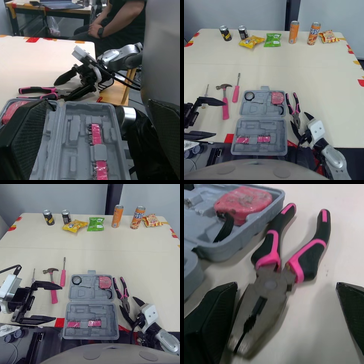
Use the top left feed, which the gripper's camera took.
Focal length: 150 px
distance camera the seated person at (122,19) The camera is 84.7 centimetres from the seated person at (122,19).
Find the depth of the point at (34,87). It's about 39.1 centimetres away.
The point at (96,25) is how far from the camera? I'd estimate 94.3 centimetres.
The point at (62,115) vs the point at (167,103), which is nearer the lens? The point at (167,103), I think.
